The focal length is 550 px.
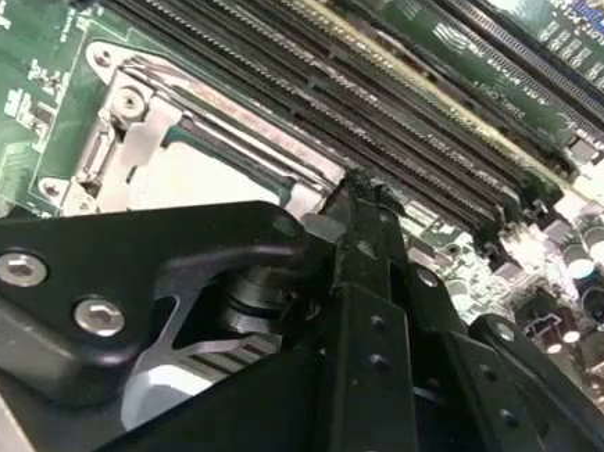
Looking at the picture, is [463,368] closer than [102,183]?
Yes

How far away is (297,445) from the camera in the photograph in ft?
0.228

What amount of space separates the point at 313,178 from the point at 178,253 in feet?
0.296

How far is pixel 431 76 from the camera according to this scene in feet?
0.490

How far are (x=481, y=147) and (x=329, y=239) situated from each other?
0.062 m

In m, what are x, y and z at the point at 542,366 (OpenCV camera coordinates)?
(0.048, 0.028, 0.107)

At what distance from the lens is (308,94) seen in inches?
6.19

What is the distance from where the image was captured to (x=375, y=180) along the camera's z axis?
0.166m

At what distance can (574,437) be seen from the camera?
9.2 centimetres

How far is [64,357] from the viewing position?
0.065m

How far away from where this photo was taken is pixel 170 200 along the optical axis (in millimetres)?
181

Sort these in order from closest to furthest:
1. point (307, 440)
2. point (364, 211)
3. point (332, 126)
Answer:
point (307, 440)
point (364, 211)
point (332, 126)

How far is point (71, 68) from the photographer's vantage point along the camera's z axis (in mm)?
165

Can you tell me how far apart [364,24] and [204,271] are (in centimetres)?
8.5

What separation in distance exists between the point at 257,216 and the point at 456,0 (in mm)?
72

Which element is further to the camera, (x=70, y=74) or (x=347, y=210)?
(x=70, y=74)

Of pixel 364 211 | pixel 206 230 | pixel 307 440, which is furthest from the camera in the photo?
pixel 364 211

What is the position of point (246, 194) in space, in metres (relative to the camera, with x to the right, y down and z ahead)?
(-0.017, -0.010, 0.175)

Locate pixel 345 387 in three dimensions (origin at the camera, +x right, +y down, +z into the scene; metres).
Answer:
(0.006, 0.022, 0.073)

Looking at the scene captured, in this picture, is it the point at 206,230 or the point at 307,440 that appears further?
the point at 206,230

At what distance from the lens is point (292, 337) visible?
0.108 m

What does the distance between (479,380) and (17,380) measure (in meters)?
0.066

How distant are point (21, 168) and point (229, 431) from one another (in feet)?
0.511
